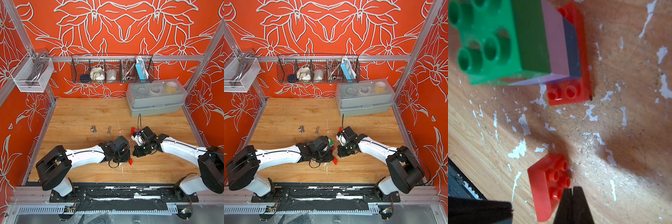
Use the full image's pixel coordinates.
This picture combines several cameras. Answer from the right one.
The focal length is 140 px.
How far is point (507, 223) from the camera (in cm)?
10.9
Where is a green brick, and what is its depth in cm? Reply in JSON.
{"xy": [490, 37], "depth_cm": 4.7}
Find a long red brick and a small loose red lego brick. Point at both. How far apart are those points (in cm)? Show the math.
Long red brick: pixel (572, 93), depth ≈ 10.3 cm
Small loose red lego brick: pixel (544, 188), depth ≈ 11.7 cm
Difference across the image ≈ 7.6 cm
Depth difference = 11.7 - 10.3 = 1.4 cm
Distance = sqrt(difference across the image^2 + depth difference^2) = sqrt(7.6^2 + 1.4^2) = 7.7 cm
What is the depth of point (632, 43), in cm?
9.9
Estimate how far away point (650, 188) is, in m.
0.111
